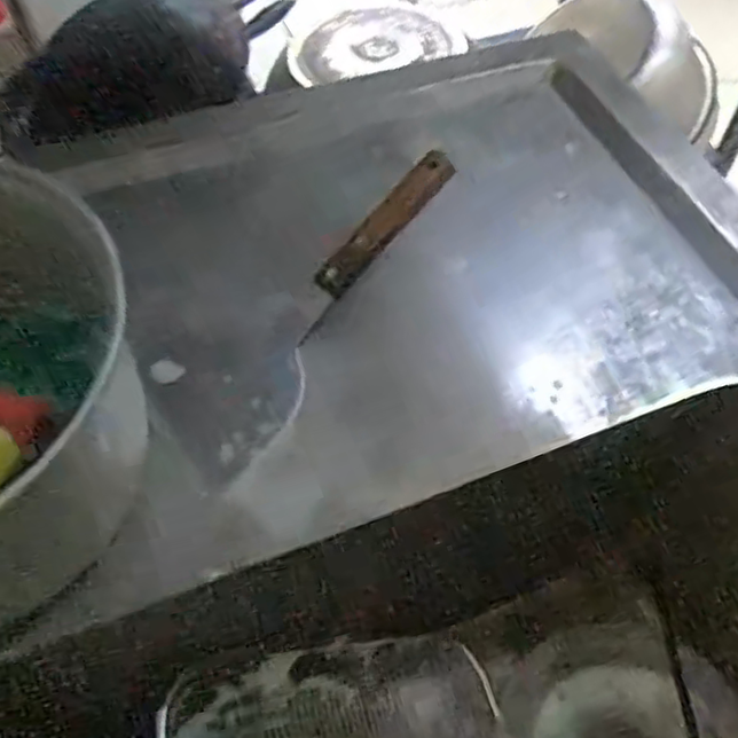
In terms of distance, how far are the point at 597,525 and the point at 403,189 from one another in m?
0.345

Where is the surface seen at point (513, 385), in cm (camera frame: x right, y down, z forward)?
(9.2, 1.0, 46.3)

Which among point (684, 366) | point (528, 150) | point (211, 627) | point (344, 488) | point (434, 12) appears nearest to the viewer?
point (344, 488)

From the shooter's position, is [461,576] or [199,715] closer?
[199,715]

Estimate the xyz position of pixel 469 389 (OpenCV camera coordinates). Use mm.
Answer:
(63, 13, 462)

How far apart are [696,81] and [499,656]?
2.588 feet

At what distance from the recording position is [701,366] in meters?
0.471

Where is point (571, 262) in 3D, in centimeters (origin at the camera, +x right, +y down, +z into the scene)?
(14.4, -7.5, 52.2)

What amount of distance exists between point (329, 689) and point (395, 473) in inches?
9.54

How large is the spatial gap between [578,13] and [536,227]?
1.683 ft

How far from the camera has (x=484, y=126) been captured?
61.3 centimetres

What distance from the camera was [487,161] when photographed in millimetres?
587

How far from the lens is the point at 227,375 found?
0.456m

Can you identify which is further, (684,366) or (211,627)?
(211,627)

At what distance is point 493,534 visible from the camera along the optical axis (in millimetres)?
627

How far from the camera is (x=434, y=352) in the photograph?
18.56 inches

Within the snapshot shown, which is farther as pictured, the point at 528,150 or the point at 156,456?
the point at 528,150

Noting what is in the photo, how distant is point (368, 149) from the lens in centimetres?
58.6

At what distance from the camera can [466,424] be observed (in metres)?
0.448

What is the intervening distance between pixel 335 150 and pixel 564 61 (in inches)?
9.00

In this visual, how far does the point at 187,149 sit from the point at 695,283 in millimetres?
374

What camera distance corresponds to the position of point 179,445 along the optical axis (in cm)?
43.7

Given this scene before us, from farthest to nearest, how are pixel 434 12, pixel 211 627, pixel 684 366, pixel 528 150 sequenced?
pixel 434 12, pixel 528 150, pixel 211 627, pixel 684 366
